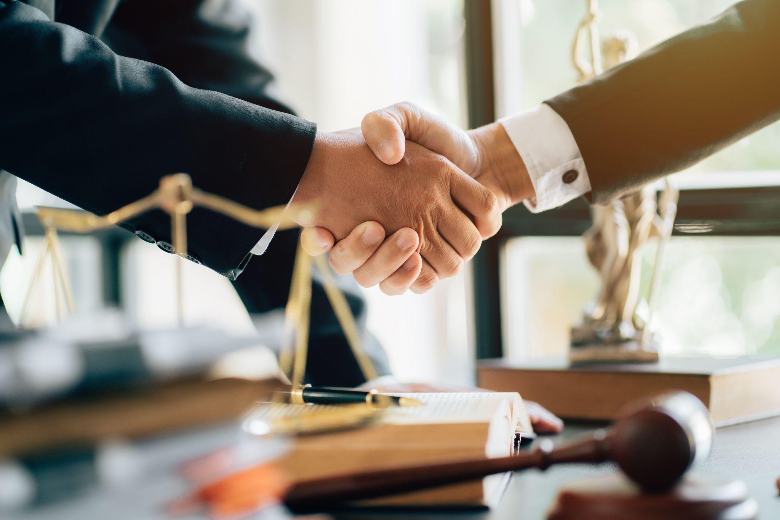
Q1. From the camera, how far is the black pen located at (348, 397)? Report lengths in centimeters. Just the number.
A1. 80.7

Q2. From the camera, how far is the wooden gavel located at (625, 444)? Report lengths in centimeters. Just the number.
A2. 59.5

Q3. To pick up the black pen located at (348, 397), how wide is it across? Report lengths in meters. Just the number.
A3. 0.011

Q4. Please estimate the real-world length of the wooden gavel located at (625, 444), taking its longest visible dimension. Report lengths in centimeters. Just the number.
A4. 24.9

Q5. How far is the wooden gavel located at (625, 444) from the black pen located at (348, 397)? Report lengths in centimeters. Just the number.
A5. 26.8

